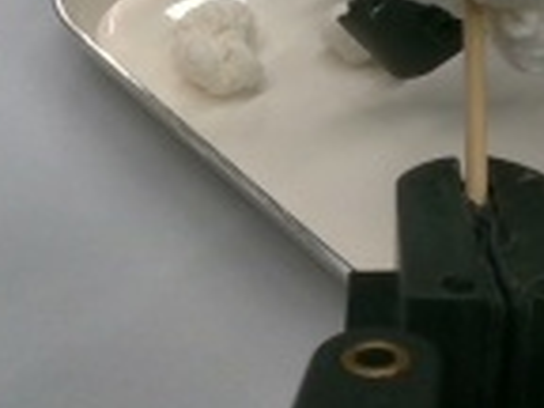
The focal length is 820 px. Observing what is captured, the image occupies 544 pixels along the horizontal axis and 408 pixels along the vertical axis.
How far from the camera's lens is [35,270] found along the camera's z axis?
0.18 metres

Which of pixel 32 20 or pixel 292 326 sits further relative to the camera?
pixel 32 20

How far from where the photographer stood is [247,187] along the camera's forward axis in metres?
0.17

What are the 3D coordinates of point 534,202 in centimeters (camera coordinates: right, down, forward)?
(3.1, 0.0, 9.2)

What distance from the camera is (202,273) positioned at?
0.594 ft

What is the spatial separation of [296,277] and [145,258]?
3.3cm

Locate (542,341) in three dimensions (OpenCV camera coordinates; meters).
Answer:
(0.025, 0.013, 0.073)

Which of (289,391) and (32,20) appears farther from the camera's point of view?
(32,20)

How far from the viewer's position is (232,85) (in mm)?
207

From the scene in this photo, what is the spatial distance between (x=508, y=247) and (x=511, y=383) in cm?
1.5

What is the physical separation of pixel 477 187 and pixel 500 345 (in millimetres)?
26

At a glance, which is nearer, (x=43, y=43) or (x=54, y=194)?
(x=54, y=194)

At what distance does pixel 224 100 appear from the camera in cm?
21.1

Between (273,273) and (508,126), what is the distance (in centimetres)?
7.6

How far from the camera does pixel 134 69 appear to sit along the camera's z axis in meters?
0.22

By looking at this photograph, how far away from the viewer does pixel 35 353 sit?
0.553 ft

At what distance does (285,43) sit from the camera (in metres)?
0.23

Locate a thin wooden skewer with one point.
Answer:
(470, 88)
